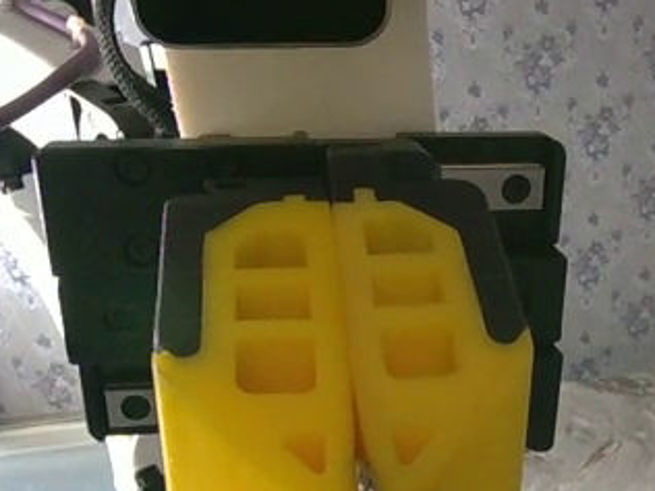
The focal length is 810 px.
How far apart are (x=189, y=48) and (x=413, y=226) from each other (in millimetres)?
51

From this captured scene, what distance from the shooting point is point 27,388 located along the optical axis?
773 mm

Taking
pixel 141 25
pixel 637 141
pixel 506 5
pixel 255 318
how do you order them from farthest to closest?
pixel 637 141 > pixel 506 5 > pixel 141 25 > pixel 255 318

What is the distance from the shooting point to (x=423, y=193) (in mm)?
135

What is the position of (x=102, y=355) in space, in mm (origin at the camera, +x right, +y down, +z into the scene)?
(-44, 22, 161)

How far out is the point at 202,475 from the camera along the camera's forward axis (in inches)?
3.93

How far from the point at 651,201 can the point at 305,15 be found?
69.0 cm

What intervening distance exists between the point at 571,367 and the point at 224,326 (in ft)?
2.51

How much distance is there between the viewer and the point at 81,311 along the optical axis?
157 millimetres

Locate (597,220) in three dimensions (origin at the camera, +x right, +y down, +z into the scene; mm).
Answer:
(257, -24, 758)

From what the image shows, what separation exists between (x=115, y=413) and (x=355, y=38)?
0.09 m

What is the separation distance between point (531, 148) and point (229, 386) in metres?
0.09

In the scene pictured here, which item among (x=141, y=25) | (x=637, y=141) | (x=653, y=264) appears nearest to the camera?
(x=141, y=25)

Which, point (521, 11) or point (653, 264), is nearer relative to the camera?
point (521, 11)

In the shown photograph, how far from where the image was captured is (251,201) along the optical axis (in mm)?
133

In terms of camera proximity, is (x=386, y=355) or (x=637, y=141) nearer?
(x=386, y=355)

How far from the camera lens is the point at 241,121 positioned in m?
0.17

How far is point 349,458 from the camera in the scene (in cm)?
9.3

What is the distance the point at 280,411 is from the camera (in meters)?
0.10

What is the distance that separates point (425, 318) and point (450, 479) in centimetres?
2.5

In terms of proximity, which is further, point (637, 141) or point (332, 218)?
point (637, 141)

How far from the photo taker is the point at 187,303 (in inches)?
4.44

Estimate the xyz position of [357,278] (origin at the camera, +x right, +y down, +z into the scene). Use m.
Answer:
(0.004, 0.005, 0.116)
